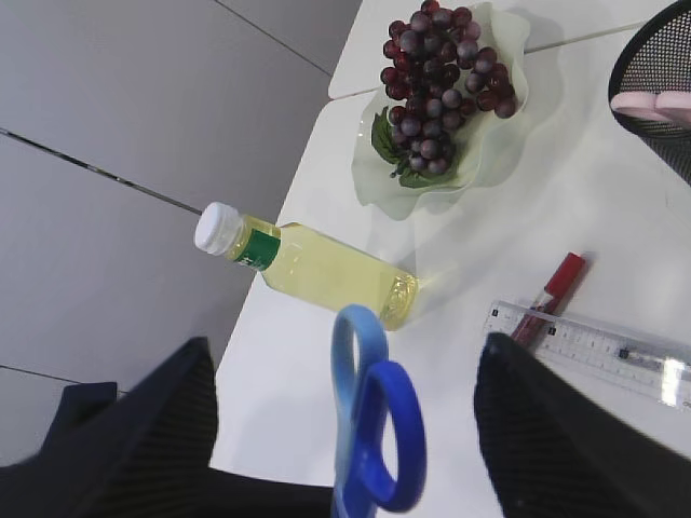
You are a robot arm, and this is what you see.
The depth offset of pixel x=289, y=479 relative to pixel x=533, y=75 is 3.1 inches.
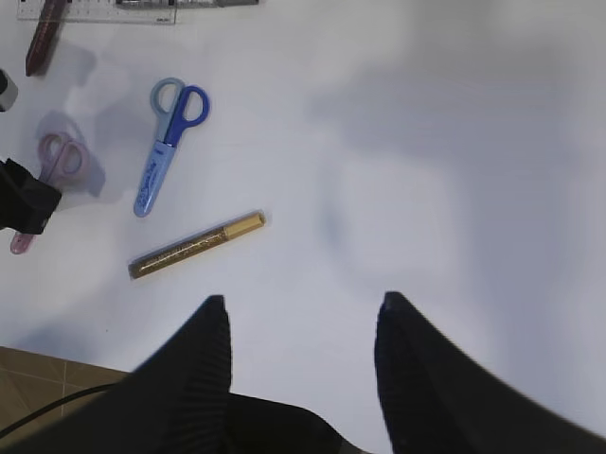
The depth offset of pixel x=4, y=21 relative to pixel x=345, y=302 is 3.1 inches.
